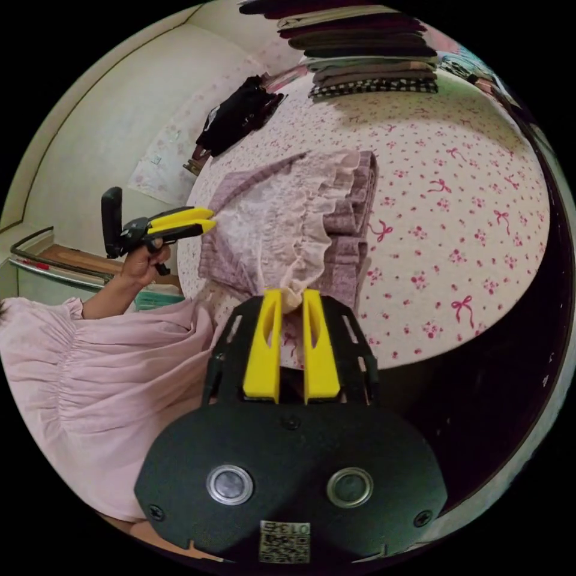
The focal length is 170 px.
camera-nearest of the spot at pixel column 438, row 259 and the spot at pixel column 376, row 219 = the spot at pixel column 438, row 259
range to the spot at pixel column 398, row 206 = 7.4 in
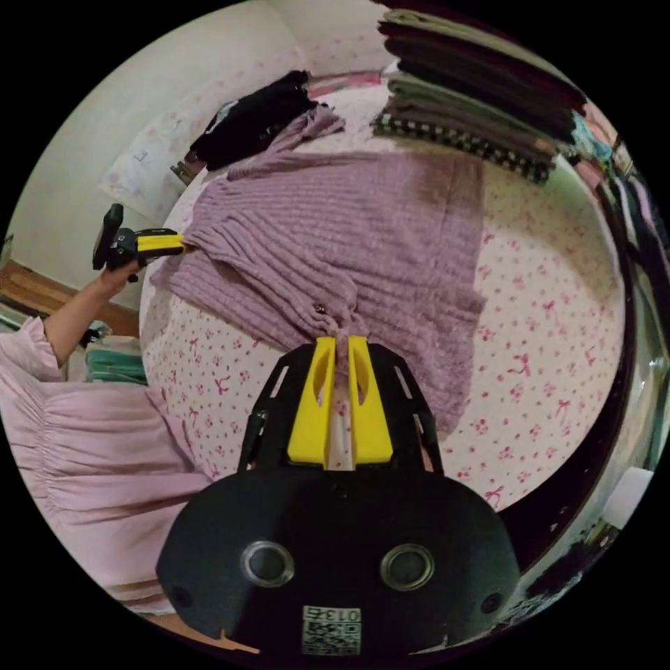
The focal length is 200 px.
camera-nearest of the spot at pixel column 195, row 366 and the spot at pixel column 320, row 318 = the spot at pixel column 320, row 318
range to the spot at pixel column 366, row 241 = 9.9 in
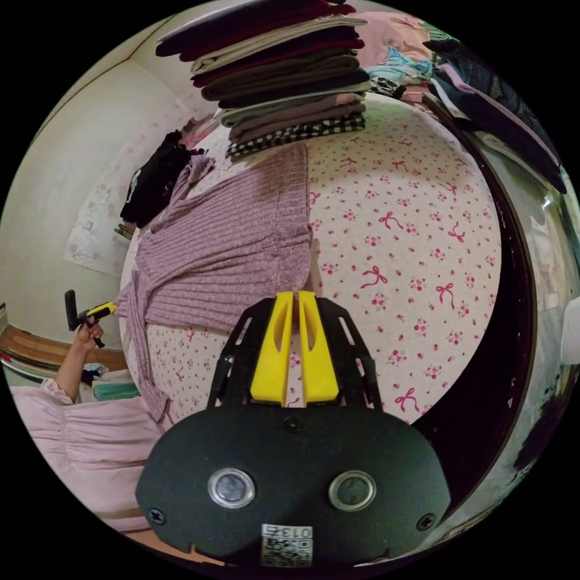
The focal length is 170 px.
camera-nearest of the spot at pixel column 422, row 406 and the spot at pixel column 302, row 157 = the spot at pixel column 422, row 406
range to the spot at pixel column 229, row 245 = 12.8 in
